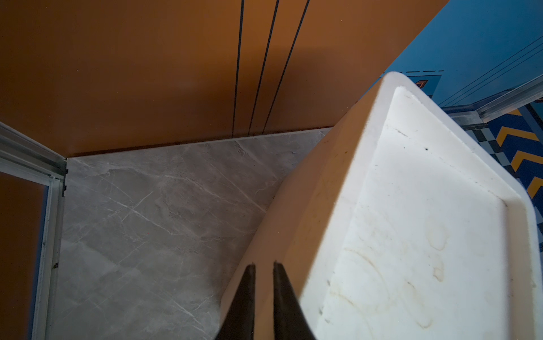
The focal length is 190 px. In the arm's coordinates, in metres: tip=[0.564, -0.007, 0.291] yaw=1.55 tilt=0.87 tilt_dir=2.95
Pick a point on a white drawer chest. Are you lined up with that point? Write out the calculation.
White drawer chest: pixel (411, 221)
Spot straight below the gripper: (236, 256)
Offset right in the picture ≈ 0.119 m
Offset up in the picture ≈ 0.029 m
Picture right, in the arm's axes = (cos(yaw), sin(yaw)) = (cos(1.55), sin(1.55)) = (0.021, 1.000)
Picture up, in the arm's axes = (-sin(yaw), cos(yaw)) = (-1.000, 0.021)
Move = offset right * picture right + offset up * picture up = 0.119 * (0.021, 1.000) + 0.029 * (-1.000, 0.021) = (-0.027, 0.120) m
New position = tip + move = (0.564, -0.007) + (-0.027, 0.120) = (0.537, 0.113) m
Length of the move = sqrt((-0.027)^2 + 0.120^2) = 0.123 m
Lined up (within 0.02 m)? 0.123 >= 0.02, so no
